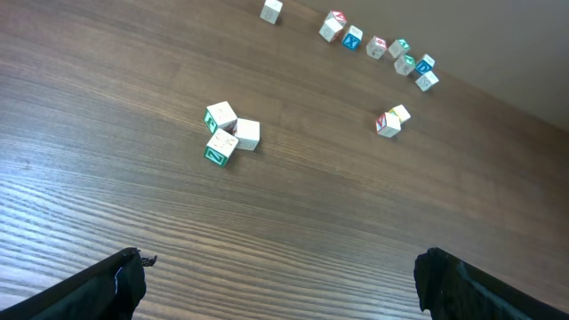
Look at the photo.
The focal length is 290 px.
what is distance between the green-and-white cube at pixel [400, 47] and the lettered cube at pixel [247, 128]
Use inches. 18 in
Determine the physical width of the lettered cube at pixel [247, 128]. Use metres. 0.03 m
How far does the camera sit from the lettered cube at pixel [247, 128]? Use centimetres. 38 cm
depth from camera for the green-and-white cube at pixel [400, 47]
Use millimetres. 633 mm
